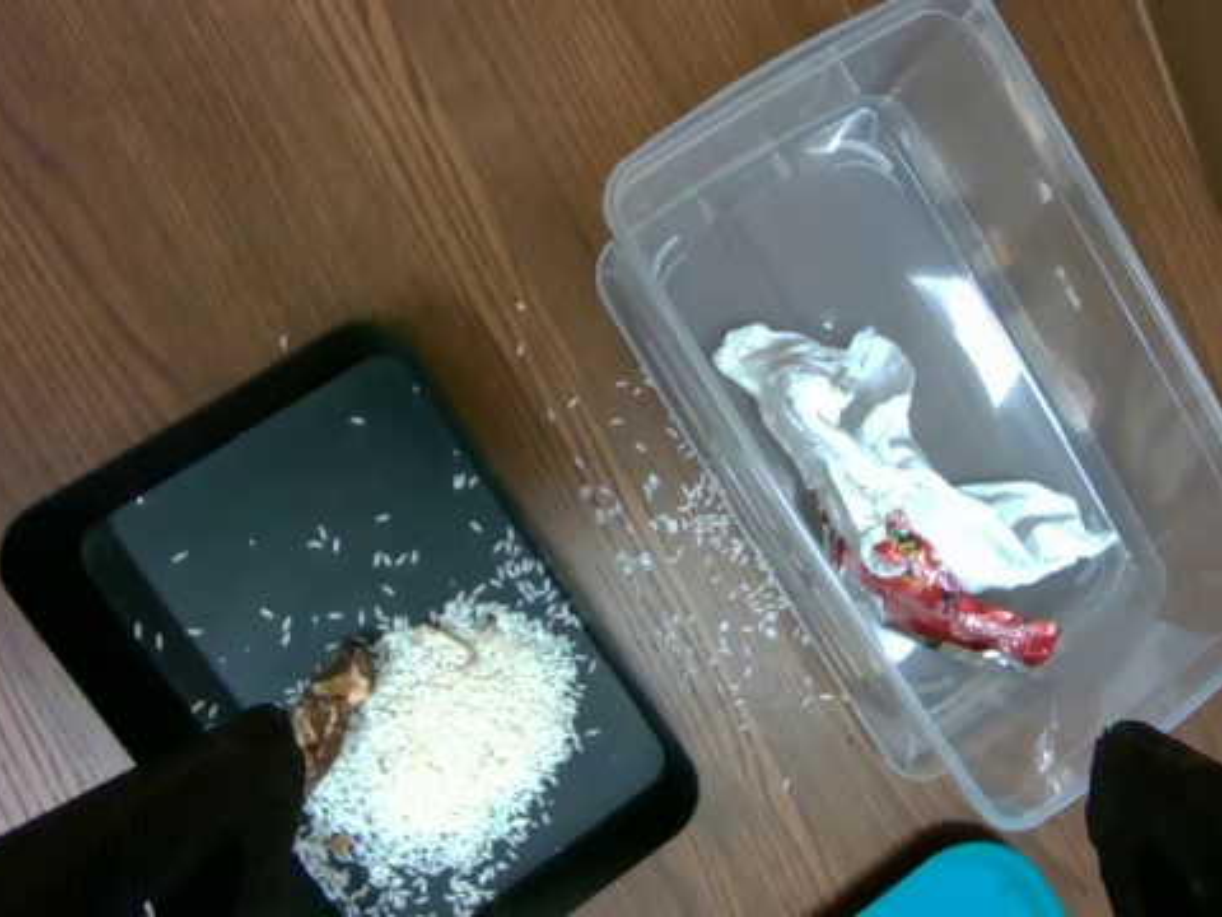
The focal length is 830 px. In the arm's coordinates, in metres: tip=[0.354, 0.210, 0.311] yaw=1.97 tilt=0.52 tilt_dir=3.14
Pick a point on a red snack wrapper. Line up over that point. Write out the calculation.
Red snack wrapper: pixel (933, 610)
Where the gripper would land: (558, 541)
Offset right in the picture ≈ 0.177 m
Offset up in the picture ≈ -0.032 m
Picture right, in the arm's axes = (cos(yaw), sin(yaw)) = (cos(1.97), sin(1.97)) = (-0.389, 0.921)
Picture up, in the arm's axes = (-sin(yaw), cos(yaw)) = (-0.921, -0.389)
Move = offset right × picture right + offset up × picture up = 0.177 × (-0.389, 0.921) + (-0.032) × (-0.921, -0.389) = (-0.039, 0.175) m
Goal = tip + move = (0.354, 0.210) + (-0.039, 0.175) = (0.315, 0.385) m
Distance to move = √((-0.039)² + 0.175²) = 0.179 m
Lined up already (within 0.02 m)? 0.179 ≥ 0.02, so no
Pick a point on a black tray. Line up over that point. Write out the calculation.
Black tray: pixel (332, 447)
Where the gripper would land: (558, 541)
Offset right in the picture ≈ -0.105 m
Offset up in the picture ≈ 0.044 m
Picture right, in the arm's axes = (cos(yaw), sin(yaw)) = (cos(1.97), sin(1.97)) = (-0.389, 0.921)
Picture up, in the arm's axes = (-sin(yaw), cos(yaw)) = (-0.921, -0.389)
Move = offset right × picture right + offset up × picture up = -0.105 × (-0.389, 0.921) + 0.044 × (-0.921, -0.389) = (0.000, -0.114) m
Goal = tip + move = (0.354, 0.210) + (0.000, -0.114) = (0.354, 0.096) m
Distance to move = √(0.000² + (-0.114)²) = 0.114 m
Lined up already (within 0.02 m)? 0.114 ≥ 0.02, so no
